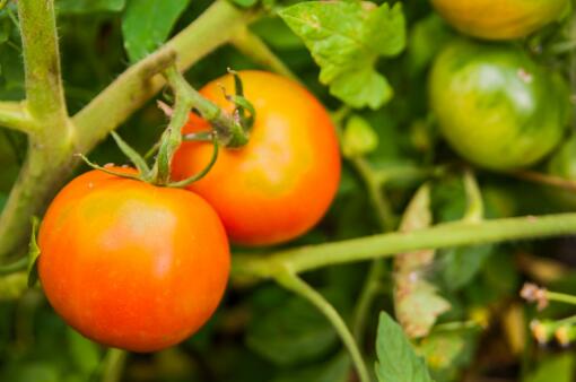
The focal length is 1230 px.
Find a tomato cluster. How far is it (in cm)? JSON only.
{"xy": [179, 232], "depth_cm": 43.3}
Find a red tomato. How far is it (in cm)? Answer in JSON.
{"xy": [131, 261], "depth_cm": 42.8}
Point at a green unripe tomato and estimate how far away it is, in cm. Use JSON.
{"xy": [497, 104], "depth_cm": 52.1}
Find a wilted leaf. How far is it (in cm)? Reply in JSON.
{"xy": [412, 275], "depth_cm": 52.7}
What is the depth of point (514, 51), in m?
0.532
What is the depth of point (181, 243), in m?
0.433
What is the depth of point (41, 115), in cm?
46.1
